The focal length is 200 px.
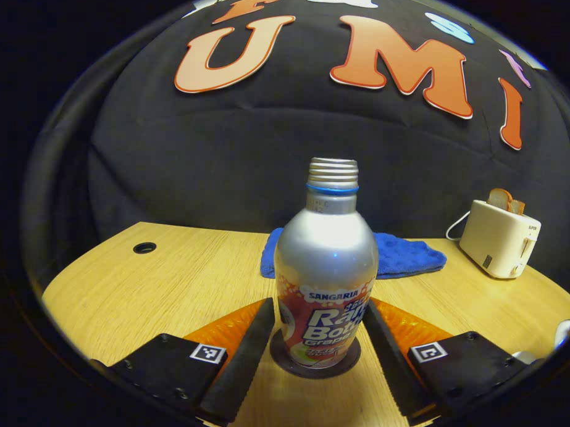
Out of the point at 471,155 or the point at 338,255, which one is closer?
the point at 338,255

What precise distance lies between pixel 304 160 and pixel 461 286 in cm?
39.8

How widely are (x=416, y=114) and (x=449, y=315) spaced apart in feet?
1.39

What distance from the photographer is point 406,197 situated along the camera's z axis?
37.9 cm

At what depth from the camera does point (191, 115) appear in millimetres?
349

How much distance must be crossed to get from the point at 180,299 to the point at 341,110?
0.44 m

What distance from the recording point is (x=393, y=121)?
311 mm

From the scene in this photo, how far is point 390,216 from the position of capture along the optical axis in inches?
15.71

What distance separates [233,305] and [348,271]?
0.19 m

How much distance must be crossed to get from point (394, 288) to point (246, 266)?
235 mm

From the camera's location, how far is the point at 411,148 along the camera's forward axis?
1.084 ft

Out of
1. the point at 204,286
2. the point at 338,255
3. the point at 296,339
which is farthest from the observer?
the point at 204,286

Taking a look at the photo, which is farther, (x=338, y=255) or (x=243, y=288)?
(x=243, y=288)

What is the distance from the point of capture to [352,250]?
0.270 ft

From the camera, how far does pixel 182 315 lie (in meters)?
0.19

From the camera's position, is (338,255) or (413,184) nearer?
(338,255)

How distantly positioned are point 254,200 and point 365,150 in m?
0.25

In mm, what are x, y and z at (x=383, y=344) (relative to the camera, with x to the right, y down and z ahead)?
(54, 87, 80)

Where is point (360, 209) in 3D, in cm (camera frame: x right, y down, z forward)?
(15.9, -1.0, 39.5)

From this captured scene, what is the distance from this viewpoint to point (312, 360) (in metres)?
0.11

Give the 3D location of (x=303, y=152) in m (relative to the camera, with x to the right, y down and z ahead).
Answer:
(0.033, -0.132, 0.360)

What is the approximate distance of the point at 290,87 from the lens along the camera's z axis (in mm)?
311

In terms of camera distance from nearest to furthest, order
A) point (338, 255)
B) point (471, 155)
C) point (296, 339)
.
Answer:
1. point (338, 255)
2. point (296, 339)
3. point (471, 155)
